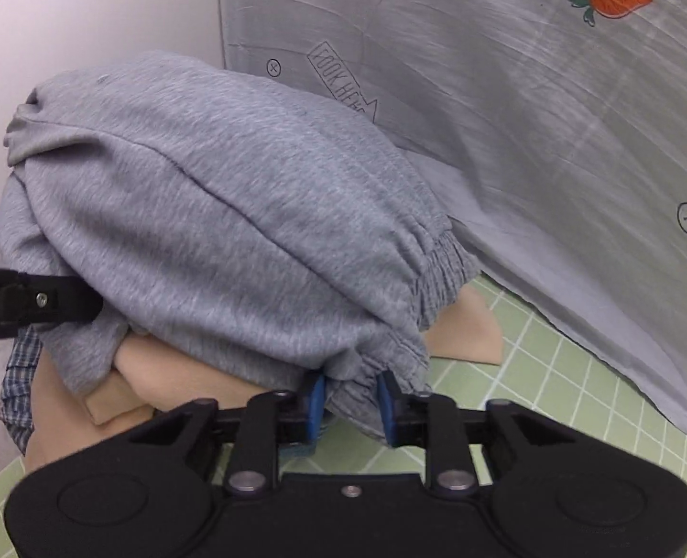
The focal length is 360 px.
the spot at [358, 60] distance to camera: 14.1 in
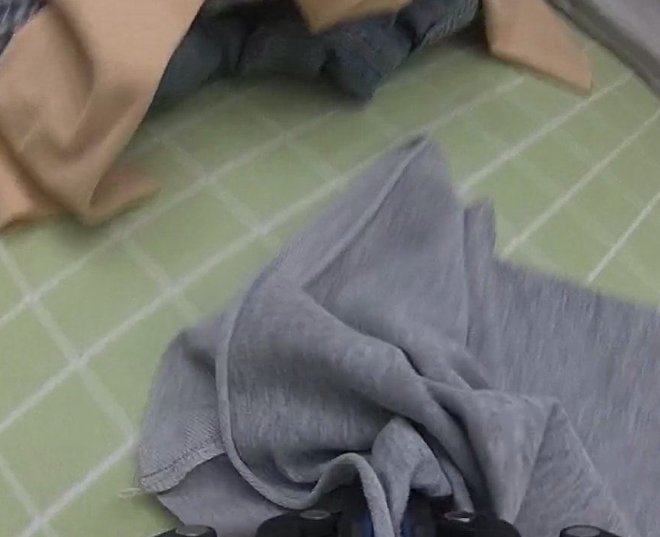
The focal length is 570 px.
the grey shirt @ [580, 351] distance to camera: 9.0 in
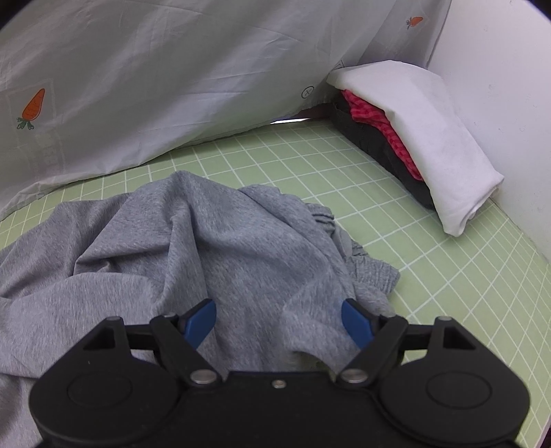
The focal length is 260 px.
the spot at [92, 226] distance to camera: 8.3 in
